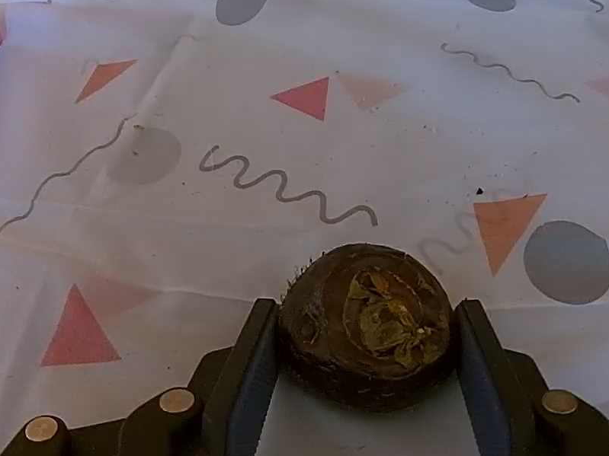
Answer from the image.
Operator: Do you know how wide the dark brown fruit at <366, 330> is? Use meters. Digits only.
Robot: 0.041
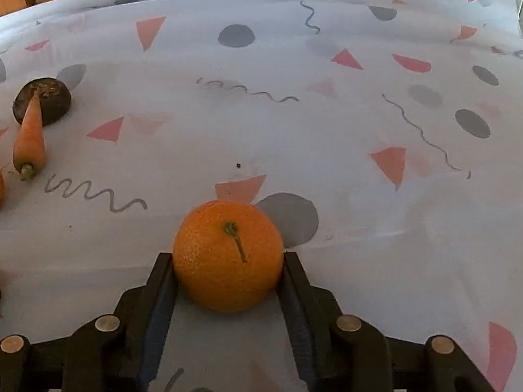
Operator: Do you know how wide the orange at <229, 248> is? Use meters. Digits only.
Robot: 0.038
